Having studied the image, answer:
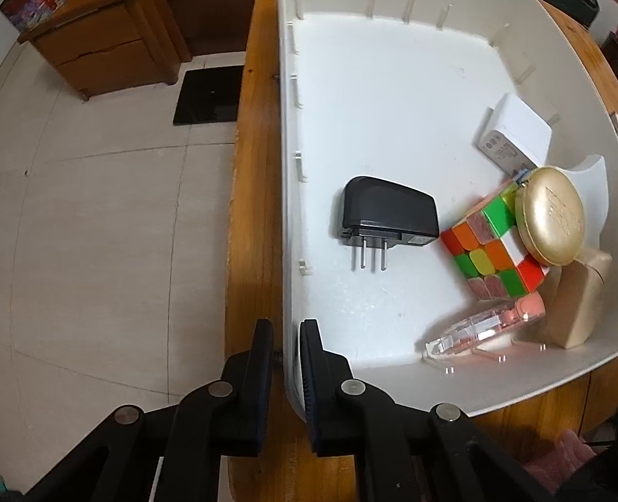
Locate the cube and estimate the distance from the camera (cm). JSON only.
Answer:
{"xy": [490, 245], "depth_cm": 14.8}

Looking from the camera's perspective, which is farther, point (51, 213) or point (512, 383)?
point (51, 213)

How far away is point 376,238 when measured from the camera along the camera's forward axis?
0.571 feet

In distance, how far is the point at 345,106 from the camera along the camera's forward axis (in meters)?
0.208

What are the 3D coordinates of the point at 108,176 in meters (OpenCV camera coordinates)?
(-0.695, -0.262, 0.876)

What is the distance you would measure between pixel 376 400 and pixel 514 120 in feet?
0.749

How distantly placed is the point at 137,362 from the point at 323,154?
0.884 metres

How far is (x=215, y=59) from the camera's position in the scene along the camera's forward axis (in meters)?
0.970

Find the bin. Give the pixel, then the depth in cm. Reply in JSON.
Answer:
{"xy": [383, 83], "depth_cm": 21.5}

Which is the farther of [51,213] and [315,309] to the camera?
[51,213]

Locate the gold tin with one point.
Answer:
(550, 222)

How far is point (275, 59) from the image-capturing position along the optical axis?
0.704ft

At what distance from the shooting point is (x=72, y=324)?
2.567ft

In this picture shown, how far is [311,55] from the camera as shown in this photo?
216mm

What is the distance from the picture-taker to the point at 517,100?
0.613ft

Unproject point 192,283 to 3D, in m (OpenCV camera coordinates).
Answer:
(-0.333, 0.094, 0.830)

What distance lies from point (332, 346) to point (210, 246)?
741 millimetres

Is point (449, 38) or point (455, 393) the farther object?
point (449, 38)

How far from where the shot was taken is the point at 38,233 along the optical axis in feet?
2.713

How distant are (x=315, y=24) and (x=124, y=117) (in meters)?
1.033
